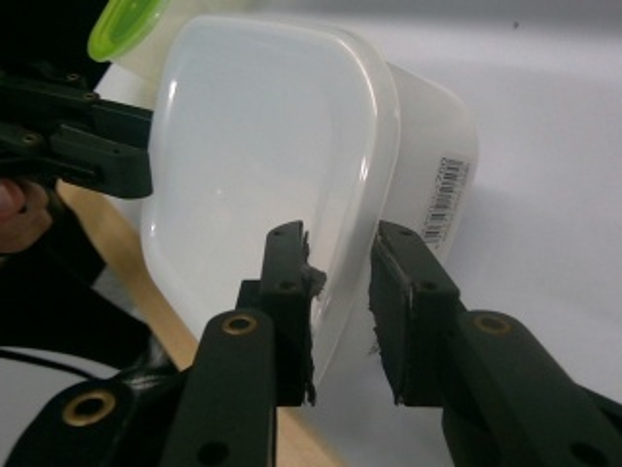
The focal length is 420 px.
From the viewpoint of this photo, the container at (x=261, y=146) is 13.8 cm away.
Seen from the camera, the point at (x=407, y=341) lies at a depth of 7.6 cm.
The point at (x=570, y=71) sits 17.3 cm from the camera.
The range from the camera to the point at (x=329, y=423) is 17.8 cm.
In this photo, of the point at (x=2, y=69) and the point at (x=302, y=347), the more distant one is the point at (x=2, y=69).
